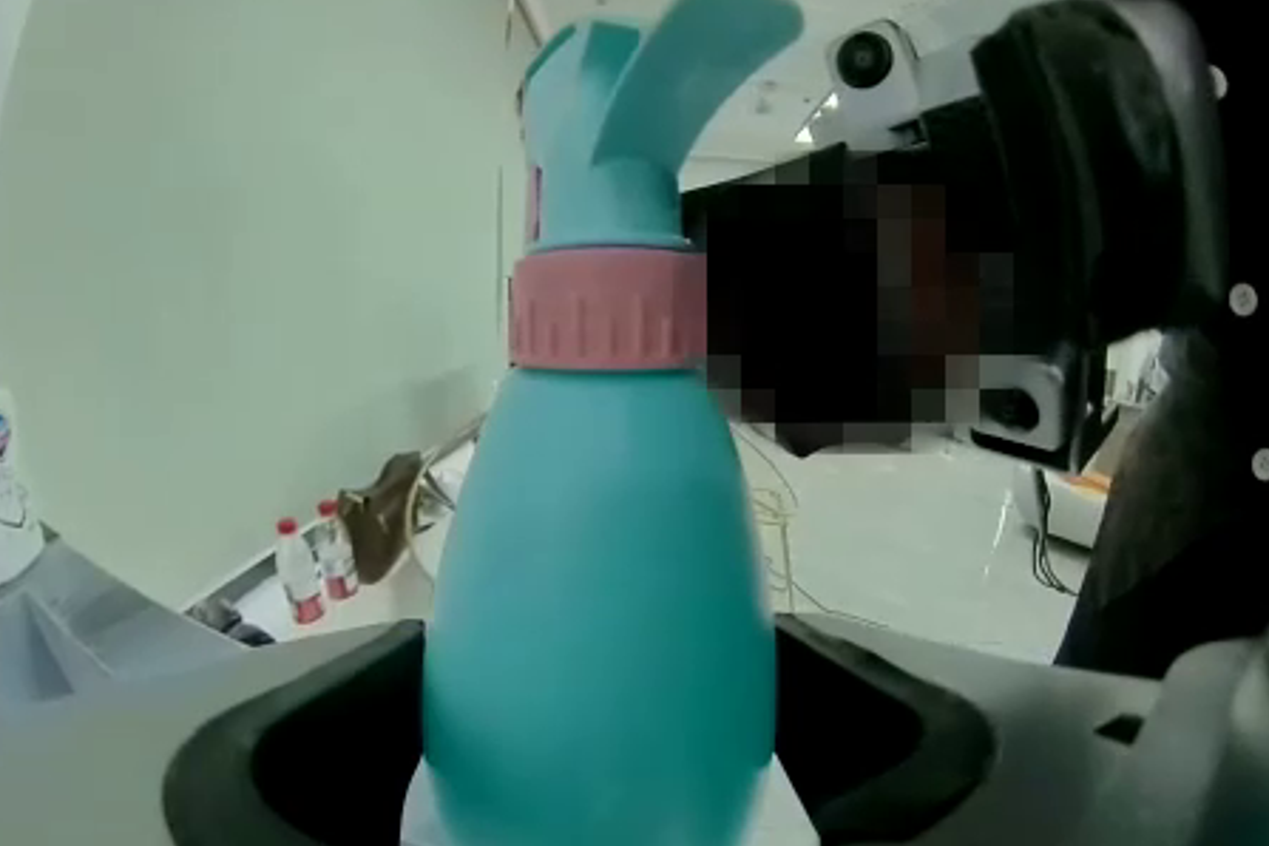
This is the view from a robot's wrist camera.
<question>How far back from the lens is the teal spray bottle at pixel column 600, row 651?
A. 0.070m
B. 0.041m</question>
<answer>A. 0.070m</answer>
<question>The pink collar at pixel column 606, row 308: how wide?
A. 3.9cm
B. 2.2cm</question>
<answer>B. 2.2cm</answer>
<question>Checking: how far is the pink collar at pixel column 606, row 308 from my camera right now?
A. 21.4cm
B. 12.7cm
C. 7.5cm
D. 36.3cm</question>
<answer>C. 7.5cm</answer>
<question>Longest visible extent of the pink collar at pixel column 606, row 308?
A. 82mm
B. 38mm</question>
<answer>B. 38mm</answer>
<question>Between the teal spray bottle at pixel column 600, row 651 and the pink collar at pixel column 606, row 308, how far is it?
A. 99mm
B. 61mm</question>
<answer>B. 61mm</answer>
